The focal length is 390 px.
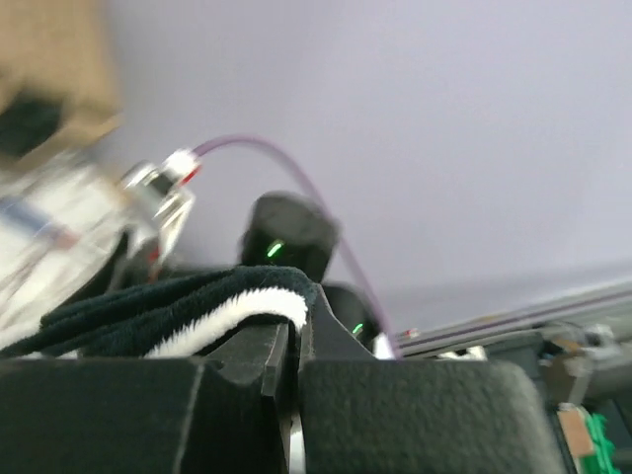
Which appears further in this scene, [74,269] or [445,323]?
[445,323]

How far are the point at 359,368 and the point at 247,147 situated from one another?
59.4 centimetres

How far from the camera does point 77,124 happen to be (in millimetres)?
437

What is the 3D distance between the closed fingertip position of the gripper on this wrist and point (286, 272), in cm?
4.1

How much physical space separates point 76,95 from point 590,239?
2.360 ft

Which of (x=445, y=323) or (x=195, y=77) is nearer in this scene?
(x=195, y=77)

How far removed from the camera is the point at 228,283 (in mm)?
105

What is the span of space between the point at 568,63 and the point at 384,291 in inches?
16.94

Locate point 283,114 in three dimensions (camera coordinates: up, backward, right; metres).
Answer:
(0.183, -0.553, -0.051)

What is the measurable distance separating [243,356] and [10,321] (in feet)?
1.831

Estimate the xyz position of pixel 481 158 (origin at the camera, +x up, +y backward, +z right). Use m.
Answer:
(0.117, -0.542, 0.228)

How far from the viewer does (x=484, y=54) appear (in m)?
0.471

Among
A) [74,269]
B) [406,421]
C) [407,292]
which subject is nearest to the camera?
[406,421]

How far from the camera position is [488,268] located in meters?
0.640

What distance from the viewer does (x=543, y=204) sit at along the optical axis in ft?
1.853

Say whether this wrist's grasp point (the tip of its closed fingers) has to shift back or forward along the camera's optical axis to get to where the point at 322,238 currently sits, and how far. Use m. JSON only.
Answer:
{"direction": "forward", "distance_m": 0.153}

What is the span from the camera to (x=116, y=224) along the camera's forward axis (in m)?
0.671

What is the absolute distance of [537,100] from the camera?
49.0cm

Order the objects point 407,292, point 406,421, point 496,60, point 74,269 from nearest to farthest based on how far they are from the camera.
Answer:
point 406,421
point 496,60
point 74,269
point 407,292

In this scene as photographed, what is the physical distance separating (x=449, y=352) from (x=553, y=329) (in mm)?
179

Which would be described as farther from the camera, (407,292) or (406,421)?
(407,292)

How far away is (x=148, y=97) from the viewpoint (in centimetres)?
57.3

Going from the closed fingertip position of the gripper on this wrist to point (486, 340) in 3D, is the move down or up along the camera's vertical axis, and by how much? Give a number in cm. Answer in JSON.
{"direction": "down", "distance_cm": 15.2}

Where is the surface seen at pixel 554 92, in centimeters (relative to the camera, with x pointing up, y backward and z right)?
(18.8, -48.2, 29.6)

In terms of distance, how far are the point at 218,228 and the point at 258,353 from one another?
63.1 cm

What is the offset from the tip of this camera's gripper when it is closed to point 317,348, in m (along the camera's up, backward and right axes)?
(-0.004, 0.066, 0.006)

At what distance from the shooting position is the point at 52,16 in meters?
0.445
